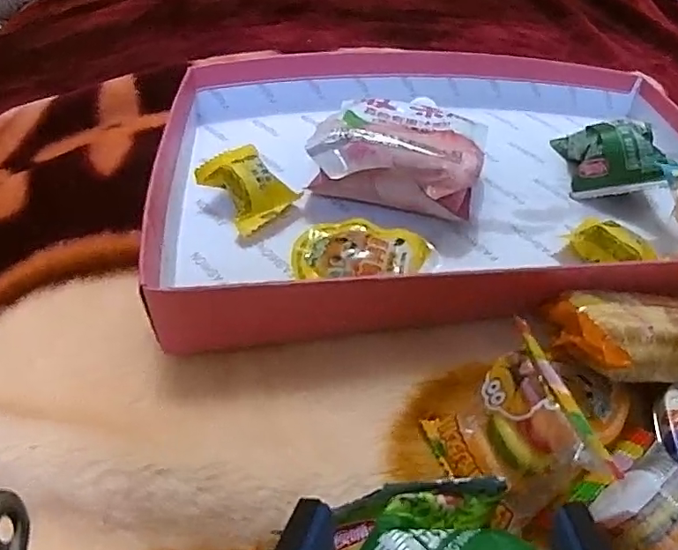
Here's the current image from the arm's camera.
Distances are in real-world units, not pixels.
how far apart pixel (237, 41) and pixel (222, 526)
The distance separating pixel (237, 41) and pixel (222, 526) is roughly 36.8 centimetres.

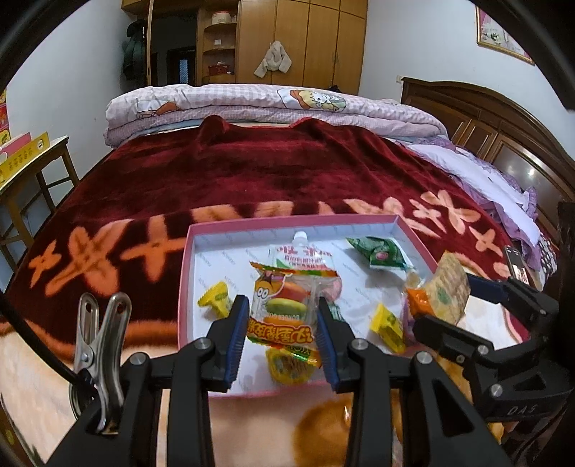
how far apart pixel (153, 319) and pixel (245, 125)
The distance separating pixel (153, 319) and pixel (245, 125) is roughly 79.1 centimetres.

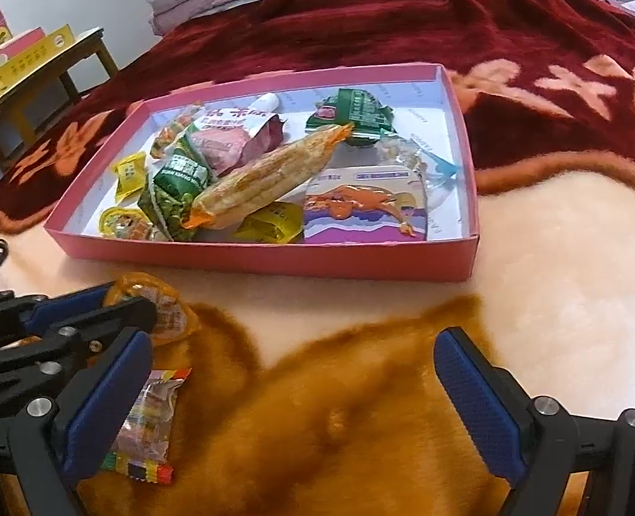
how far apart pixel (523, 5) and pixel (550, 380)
The distance separating pixel (523, 5) and pixel (550, 380) is roughly 57.0 centimetres.

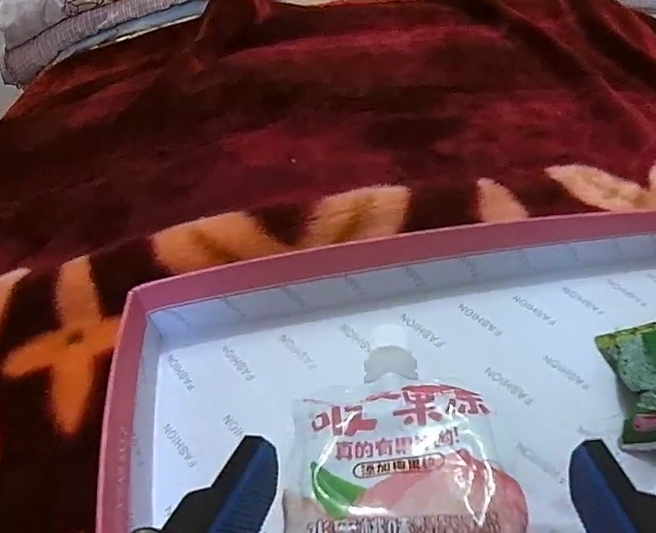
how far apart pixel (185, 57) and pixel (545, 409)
The distance separating pixel (185, 57) and pixel (545, 409) is roughly 49.0 centimetres.

